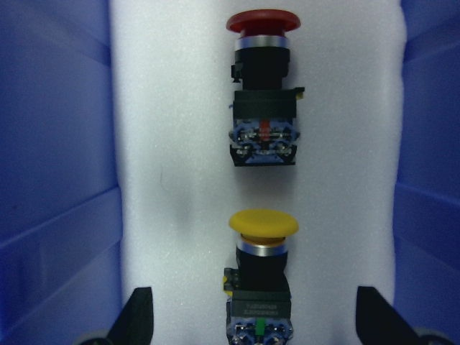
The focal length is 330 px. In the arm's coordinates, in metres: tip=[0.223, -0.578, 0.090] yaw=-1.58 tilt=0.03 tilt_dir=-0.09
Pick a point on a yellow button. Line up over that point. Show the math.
Yellow button: pixel (264, 223)
Spot straight below the gripper: (254, 272)
Offset right in the image: about 0.007 m
Offset up in the image: about 0.026 m
Image right, in the arm's axes = (cos(yaw), sin(yaw)) = (cos(-1.58), sin(-1.58)) = (-0.009, -1.000)
Image up, in the arm's axes = (-sin(yaw), cos(yaw)) = (1.000, -0.009)
Move = offset right * image right + offset up * image up = 0.007 * (-0.009, -1.000) + 0.026 * (1.000, -0.009) = (0.026, -0.007) m
Goal = tip + move = (0.223, -0.578) + (0.026, -0.007) = (0.249, -0.585) m
Distance to move = sqrt(0.026^2 + (-0.007)^2) = 0.027 m
Lined up before the move (within 0.02 m)? 0.027 >= 0.02, so no
